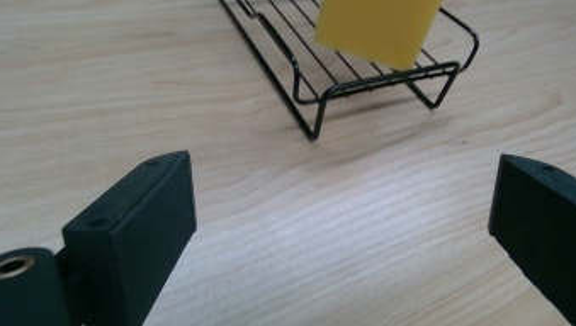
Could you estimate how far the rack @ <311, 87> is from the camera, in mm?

Roughly 276 millimetres

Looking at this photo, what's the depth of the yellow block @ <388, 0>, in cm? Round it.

Roughly 21 centimetres

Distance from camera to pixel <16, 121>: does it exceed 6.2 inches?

Yes

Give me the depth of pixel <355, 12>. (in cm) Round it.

Roughly 22 centimetres

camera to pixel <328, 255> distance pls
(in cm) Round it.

Roughly 19 centimetres

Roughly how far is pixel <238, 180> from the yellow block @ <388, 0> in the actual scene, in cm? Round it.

Roughly 14 centimetres

